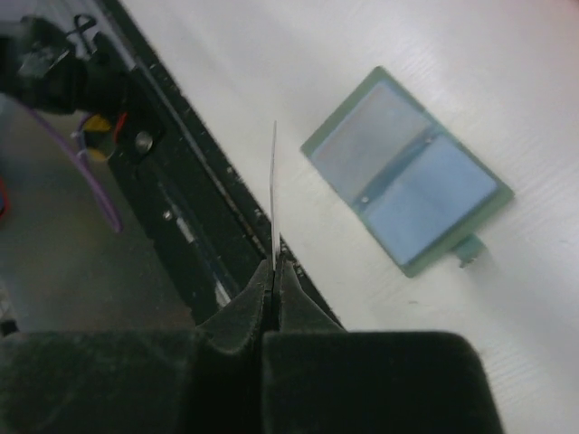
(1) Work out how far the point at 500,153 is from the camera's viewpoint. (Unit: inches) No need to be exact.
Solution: About 11 in from the camera.
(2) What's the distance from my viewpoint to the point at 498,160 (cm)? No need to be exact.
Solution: The depth is 27 cm.
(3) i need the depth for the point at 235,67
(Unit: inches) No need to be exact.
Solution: Somewhere near 15 in.
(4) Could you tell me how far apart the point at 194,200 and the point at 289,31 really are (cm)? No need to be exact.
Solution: Around 21 cm, point to point.
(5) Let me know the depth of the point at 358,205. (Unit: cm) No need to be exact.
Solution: Its depth is about 32 cm.
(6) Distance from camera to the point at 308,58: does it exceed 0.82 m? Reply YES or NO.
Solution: NO.
